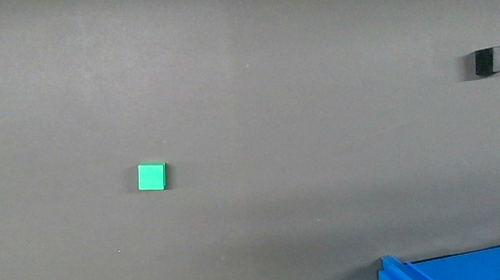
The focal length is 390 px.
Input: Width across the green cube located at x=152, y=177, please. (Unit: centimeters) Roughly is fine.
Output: 4 cm
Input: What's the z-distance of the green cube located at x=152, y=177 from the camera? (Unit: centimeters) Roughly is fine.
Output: 57 cm
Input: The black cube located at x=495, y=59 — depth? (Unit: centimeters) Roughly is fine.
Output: 56 cm
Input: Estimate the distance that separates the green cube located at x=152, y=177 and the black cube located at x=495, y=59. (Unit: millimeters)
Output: 520 mm
